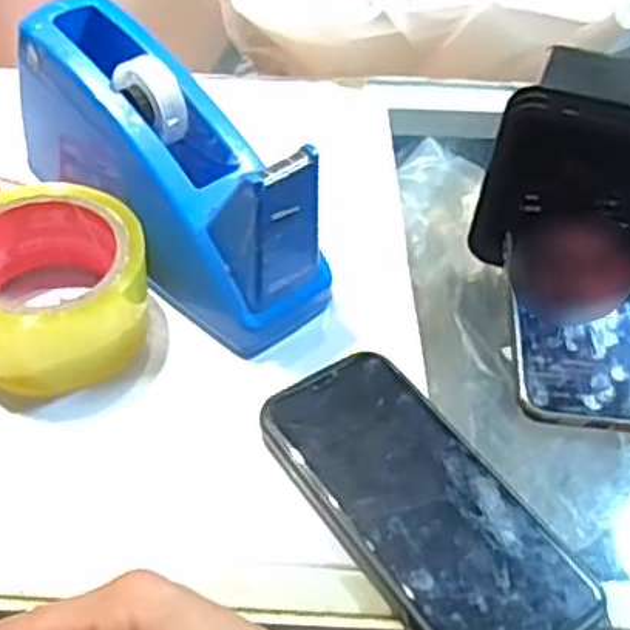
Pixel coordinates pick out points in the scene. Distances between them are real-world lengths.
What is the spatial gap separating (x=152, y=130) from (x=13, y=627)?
10.94 inches

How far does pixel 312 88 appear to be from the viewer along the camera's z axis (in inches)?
24.57

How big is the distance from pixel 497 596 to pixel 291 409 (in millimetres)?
121

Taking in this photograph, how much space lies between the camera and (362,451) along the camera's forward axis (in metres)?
0.41

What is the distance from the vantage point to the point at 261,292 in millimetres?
442

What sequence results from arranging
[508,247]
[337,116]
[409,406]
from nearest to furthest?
[409,406], [508,247], [337,116]

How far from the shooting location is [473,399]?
1.810 feet

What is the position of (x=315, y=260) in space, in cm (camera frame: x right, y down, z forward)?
(0.0, -2.9, 46.2)

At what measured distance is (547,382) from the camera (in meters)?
0.45

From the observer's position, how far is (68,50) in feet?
1.52

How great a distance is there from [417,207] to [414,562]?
0.27 meters

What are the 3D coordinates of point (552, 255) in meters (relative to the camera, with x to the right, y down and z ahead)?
(0.128, -0.033, 0.491)

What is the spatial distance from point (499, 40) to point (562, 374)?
0.42m

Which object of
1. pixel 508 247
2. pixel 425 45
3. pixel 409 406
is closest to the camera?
pixel 409 406

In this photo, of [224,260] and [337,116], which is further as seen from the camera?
[337,116]

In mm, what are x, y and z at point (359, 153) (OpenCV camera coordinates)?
(29, -107, 582)

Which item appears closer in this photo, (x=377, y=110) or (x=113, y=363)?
(x=113, y=363)

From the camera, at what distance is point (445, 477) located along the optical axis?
15.88 inches

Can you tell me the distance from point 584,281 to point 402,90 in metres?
0.22

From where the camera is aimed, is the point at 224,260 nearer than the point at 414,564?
No

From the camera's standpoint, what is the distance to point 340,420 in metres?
0.42

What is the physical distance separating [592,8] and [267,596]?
1.991 ft

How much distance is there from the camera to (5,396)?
1.387 feet
